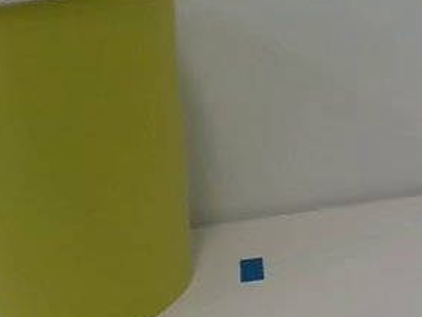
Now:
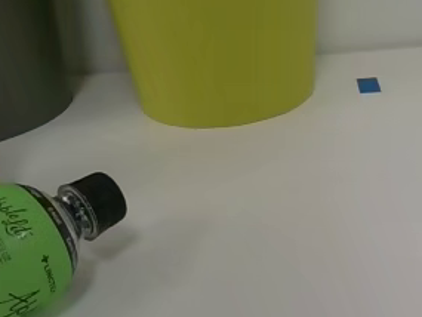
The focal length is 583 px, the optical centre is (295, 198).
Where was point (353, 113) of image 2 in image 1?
[229, 311]
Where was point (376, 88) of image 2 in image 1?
[261, 274]
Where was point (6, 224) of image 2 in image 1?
out of view
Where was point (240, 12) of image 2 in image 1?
[88, 218]
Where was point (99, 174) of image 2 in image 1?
out of view
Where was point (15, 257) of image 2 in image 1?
out of view
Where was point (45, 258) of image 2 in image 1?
out of view
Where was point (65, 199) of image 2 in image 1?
out of view
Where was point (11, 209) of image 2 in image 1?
out of view
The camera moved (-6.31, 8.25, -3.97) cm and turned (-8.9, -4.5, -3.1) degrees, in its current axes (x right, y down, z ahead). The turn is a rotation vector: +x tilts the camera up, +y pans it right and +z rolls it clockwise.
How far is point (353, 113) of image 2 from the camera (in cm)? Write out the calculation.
In image 1: (229, 311)
Lens distortion: small
Corrected for the turn = (229, 311) rotated by (8.9, 4.5, 3.1) degrees = (272, 216)
Disparity in y = 216 - 113 = 103 px
Pixels from centre = 216 - 198 = 18 px
Depth = (focal length · move down - pixels from centre · move ahead) / disparity = (583 · 8.25 - 18 · (-3.97)) / 103 = (4809.75 - (-71.46)) / 103 = 4881.21 / 103 = 47.4 cm
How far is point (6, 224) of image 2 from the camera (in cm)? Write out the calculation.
In image 1: out of view, so can't triangulate
Depth by eye ≈ 25.0 cm
